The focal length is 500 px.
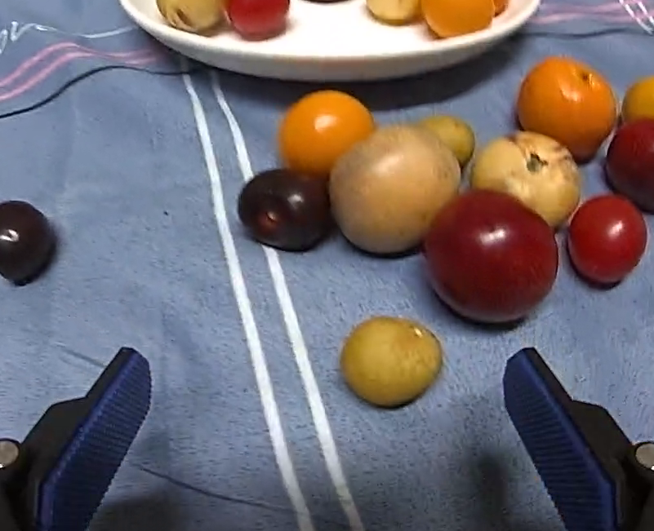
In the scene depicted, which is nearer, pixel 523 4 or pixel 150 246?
pixel 150 246

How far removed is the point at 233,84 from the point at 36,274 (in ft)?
0.418

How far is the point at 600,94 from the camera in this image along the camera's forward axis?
18.0 cm

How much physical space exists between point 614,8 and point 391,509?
346 mm

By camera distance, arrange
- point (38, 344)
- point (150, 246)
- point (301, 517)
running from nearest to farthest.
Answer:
point (301, 517) → point (38, 344) → point (150, 246)

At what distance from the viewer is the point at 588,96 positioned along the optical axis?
17.9 centimetres

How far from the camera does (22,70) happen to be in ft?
0.763

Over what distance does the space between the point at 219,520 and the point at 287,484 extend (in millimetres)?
22

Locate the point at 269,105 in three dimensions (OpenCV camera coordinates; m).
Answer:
(-0.026, -0.072, 0.218)

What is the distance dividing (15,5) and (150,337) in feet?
0.988

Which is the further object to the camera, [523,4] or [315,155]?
[523,4]

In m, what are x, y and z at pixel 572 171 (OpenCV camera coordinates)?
(0.088, -0.032, 0.162)

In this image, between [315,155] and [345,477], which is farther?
[315,155]

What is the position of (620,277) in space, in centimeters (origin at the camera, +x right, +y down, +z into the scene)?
(10.5, 0.7, 15.8)

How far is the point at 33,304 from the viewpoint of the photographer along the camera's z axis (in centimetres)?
15.8

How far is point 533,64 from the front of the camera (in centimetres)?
24.0

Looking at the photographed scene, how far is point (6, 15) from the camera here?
0.267 metres

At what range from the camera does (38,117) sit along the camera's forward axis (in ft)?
0.705

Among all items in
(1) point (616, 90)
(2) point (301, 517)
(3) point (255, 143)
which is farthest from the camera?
(1) point (616, 90)

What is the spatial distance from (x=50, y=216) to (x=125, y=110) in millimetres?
62

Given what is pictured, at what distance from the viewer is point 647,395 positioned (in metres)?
0.139

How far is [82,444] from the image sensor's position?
3.09 inches

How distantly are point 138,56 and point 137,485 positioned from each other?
214 millimetres
